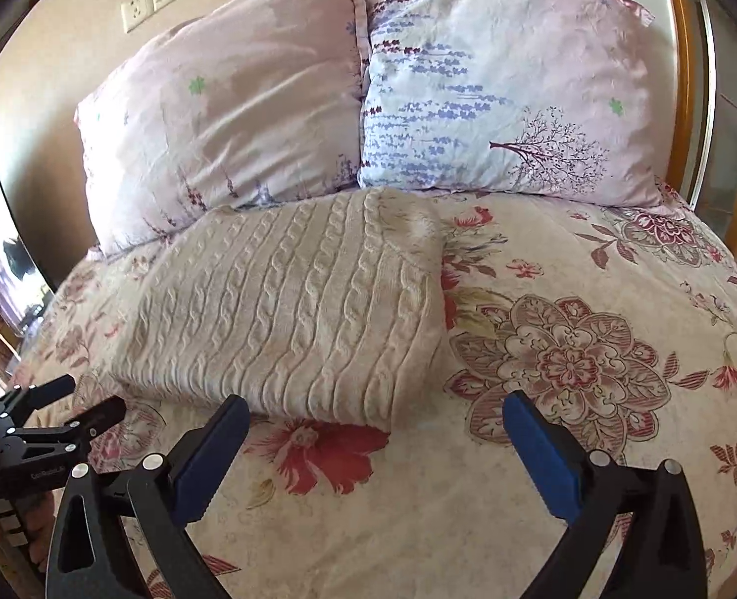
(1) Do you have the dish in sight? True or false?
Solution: False.
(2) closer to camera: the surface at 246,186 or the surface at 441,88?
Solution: surface at 441,88
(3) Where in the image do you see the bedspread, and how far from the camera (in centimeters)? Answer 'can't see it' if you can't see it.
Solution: 569,362, 15.4 cm
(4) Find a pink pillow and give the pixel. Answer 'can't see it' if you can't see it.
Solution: 228,119
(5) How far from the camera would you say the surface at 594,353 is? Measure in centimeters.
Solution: 15.4
